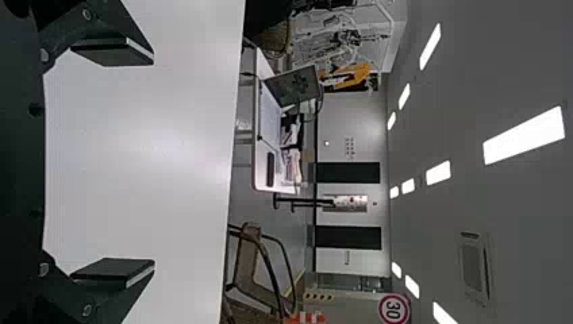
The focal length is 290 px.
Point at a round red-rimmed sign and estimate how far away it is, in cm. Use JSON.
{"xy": [392, 305], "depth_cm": 425.2}
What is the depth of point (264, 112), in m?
1.250
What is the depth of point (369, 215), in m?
8.798
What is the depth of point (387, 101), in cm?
867.8
